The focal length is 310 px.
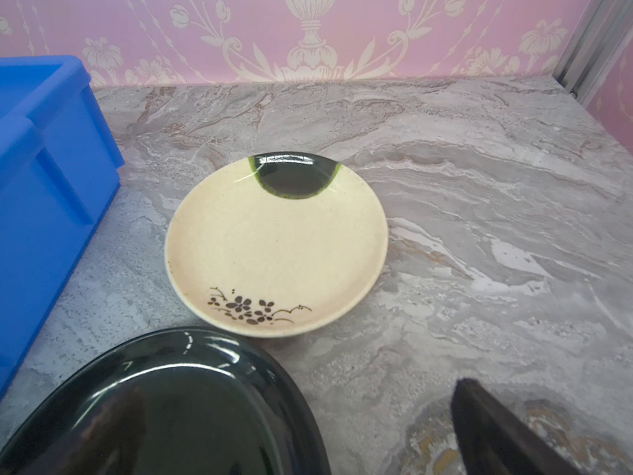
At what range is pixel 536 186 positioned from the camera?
10.46 inches

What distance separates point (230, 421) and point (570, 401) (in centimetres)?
16.9

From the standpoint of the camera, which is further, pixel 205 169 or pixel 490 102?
pixel 490 102

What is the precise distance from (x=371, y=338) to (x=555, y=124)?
0.938ft

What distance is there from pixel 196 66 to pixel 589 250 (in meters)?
0.45

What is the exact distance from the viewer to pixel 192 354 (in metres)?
0.17

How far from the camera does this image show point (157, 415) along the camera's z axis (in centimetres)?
15.5

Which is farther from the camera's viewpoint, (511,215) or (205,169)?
(205,169)

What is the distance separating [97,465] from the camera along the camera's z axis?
0.08 metres

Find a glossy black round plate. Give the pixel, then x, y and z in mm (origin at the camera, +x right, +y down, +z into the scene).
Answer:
(176, 429), at (-69, 87, 153)

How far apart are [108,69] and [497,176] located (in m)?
0.48

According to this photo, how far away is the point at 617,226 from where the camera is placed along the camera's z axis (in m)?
0.24

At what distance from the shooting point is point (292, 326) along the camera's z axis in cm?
17.5

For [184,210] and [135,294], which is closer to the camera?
[135,294]

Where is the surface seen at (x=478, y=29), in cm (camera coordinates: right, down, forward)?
(19.1, -23.2, 37.6)

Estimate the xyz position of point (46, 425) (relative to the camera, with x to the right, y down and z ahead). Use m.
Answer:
(-0.123, 0.080, 0.139)

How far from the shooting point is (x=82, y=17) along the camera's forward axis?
0.35m

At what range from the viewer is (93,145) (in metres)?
0.22
